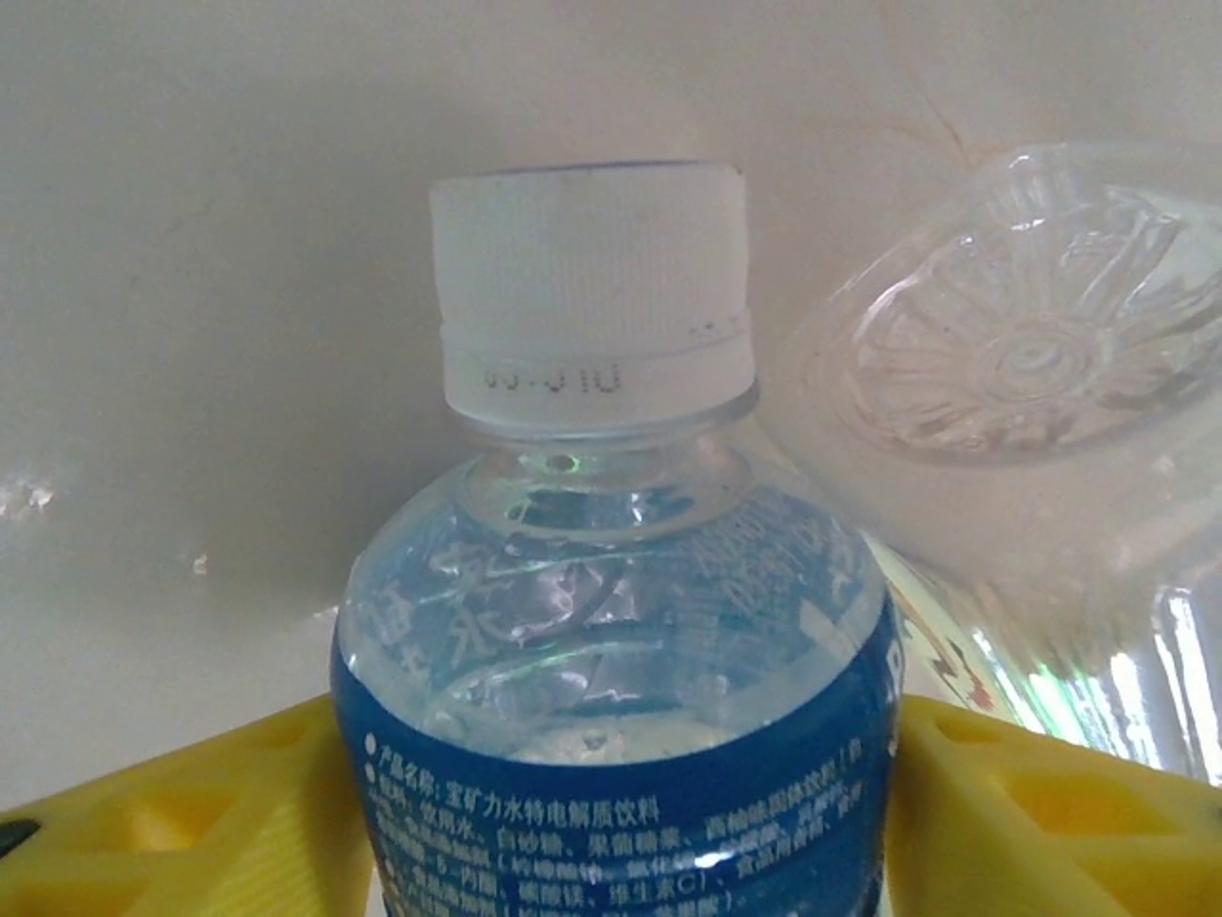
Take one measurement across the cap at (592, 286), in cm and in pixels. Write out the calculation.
Real size ≈ 2.4 cm
Opposite edges: (586, 167), (600, 432)
Size in pixels = √((600 - 586)² + (432 - 167)²) = 265 px
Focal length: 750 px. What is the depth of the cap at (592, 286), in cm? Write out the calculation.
Distance = focal length × real size / size in pixels = 750 × 2.4 / 265 = 6.8 cm
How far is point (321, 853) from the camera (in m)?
0.072
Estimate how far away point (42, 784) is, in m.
0.106
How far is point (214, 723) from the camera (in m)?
0.110
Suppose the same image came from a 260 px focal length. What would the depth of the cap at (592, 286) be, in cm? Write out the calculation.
Distance = focal length × real size / size in pixels = 260 × 2.4 / 265 = 2.4 cm
